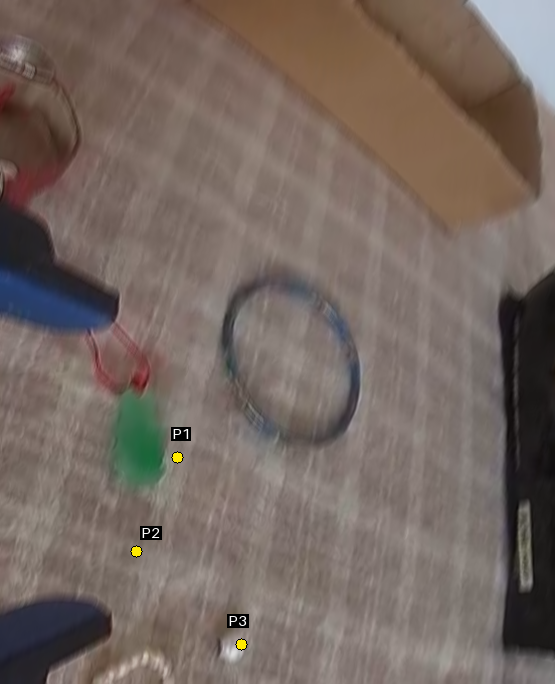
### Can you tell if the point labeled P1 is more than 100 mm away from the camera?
yes

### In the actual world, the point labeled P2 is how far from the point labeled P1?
approx. 35 mm

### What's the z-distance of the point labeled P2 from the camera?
approx. 176 mm

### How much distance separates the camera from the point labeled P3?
approx. 182 mm

